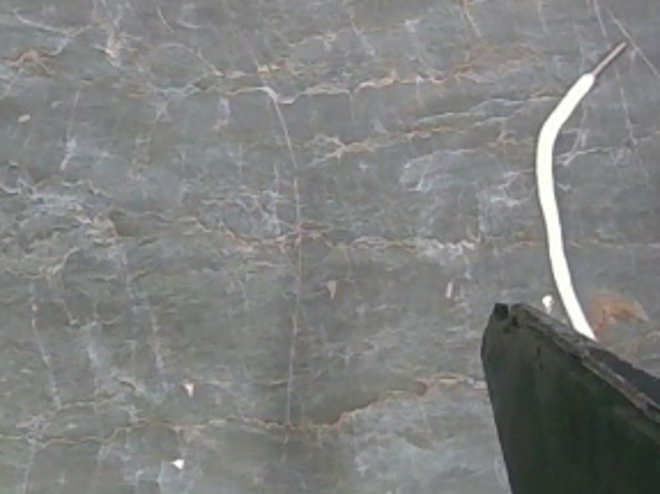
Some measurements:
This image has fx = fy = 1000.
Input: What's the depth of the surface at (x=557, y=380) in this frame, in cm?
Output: Around 12.5cm.
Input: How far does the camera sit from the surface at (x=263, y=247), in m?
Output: Estimated at 0.336m.
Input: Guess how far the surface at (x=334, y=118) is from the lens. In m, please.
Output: Roughly 0.350m from the viewpoint.
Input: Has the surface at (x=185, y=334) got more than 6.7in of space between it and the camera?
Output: Yes.
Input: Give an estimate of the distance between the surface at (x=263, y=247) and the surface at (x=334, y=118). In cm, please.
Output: About 5.3cm, straight-line.
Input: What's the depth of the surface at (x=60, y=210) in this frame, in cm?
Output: That's 32.9cm.
